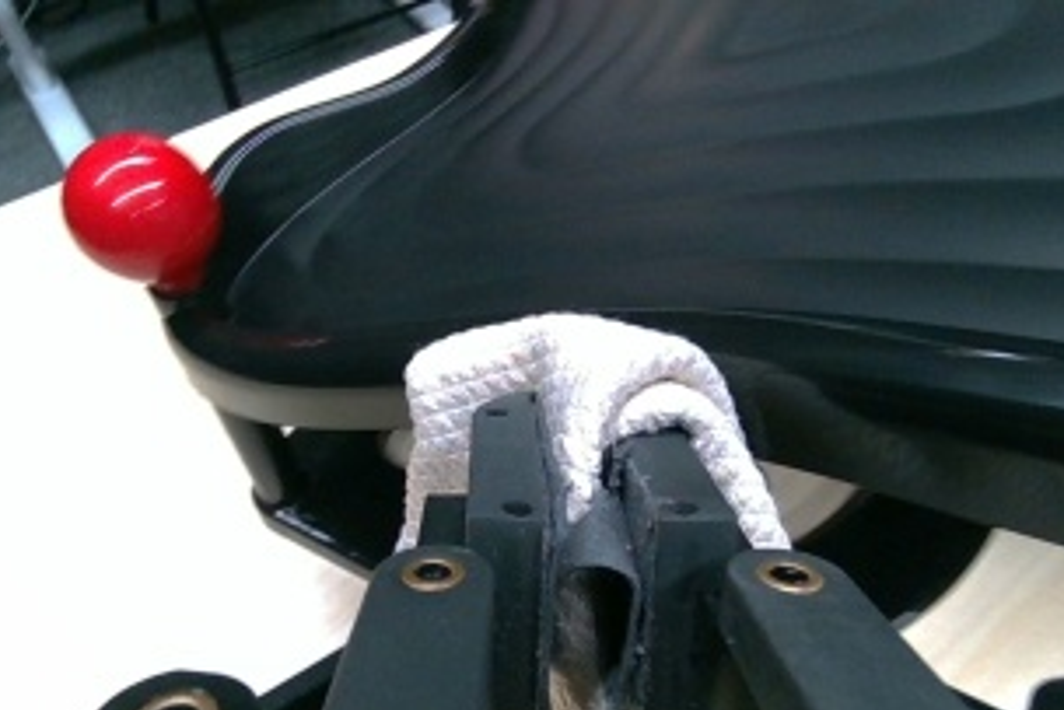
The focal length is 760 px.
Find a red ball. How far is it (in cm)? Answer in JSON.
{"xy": [141, 211], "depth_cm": 15.4}
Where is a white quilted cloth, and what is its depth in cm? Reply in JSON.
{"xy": [621, 379], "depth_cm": 9.8}
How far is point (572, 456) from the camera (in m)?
0.096
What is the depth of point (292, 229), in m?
0.209
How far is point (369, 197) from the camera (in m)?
0.211
